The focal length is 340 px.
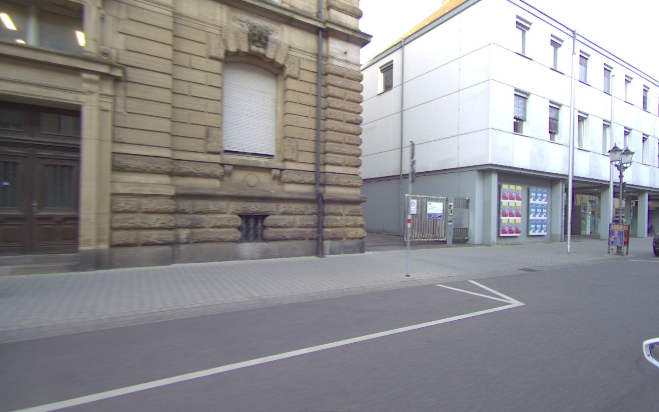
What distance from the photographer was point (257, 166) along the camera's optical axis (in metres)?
10.5

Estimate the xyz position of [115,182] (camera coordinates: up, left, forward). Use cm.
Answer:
(60, 515, 802)

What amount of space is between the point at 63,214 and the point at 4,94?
2673 millimetres

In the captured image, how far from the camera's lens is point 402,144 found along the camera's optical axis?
66.9ft

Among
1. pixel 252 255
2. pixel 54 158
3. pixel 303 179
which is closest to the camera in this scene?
pixel 54 158

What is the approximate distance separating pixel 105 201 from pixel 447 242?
505 inches

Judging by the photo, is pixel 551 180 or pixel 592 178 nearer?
pixel 551 180

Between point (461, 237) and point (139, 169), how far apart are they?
14282mm

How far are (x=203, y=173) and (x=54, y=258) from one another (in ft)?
12.4

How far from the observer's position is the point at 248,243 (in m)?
9.94

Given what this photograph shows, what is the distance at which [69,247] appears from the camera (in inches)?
319

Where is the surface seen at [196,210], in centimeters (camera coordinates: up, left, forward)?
(-6, 372, 929)

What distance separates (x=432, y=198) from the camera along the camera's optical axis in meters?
15.3

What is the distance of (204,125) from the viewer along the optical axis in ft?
31.0

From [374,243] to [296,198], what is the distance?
15.3 feet

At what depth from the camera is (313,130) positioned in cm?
1124

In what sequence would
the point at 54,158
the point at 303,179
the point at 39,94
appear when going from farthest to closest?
the point at 303,179 > the point at 54,158 > the point at 39,94

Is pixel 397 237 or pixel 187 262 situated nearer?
pixel 187 262

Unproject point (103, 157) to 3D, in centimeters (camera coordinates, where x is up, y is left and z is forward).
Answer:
(114, 537, 792)

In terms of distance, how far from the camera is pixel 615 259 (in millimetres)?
11615

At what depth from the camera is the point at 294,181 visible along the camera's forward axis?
35.7 feet

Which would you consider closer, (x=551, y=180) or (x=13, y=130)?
(x=13, y=130)

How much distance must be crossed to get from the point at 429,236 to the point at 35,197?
13.6 meters
